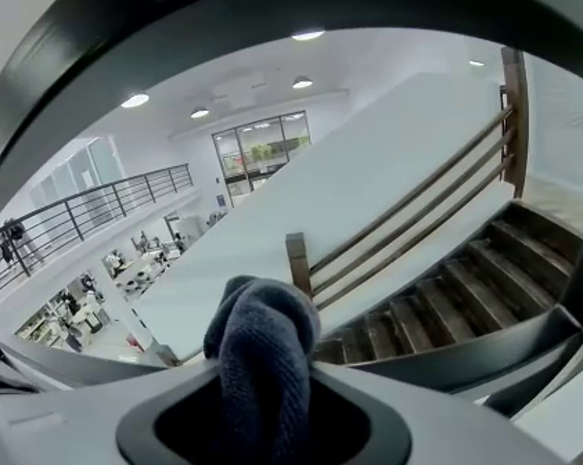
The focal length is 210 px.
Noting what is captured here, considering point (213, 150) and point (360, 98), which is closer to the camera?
point (360, 98)

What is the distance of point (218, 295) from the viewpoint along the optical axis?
6.313ft

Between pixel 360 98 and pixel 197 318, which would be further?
pixel 360 98

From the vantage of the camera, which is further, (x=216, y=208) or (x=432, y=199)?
(x=216, y=208)

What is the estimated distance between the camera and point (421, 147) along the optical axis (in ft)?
4.447

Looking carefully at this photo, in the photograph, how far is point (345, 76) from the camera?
556.0 centimetres

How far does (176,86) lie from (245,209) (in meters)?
5.849

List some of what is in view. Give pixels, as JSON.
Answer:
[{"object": "dark blue cloth", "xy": [261, 345]}]

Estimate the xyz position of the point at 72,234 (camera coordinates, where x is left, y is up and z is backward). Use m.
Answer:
(4.303, 0.082, -2.883)

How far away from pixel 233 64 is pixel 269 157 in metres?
3.392

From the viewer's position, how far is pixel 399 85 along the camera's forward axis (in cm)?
123.6

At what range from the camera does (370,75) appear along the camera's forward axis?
407.6 cm

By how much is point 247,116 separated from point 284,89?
5.111 feet

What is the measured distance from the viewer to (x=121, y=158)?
4.201 m

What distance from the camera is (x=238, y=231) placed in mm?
1667

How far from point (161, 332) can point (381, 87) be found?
18.899 feet

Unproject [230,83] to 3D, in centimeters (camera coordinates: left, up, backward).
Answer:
(149.5, 395.7, -482.0)

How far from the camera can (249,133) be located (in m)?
7.225
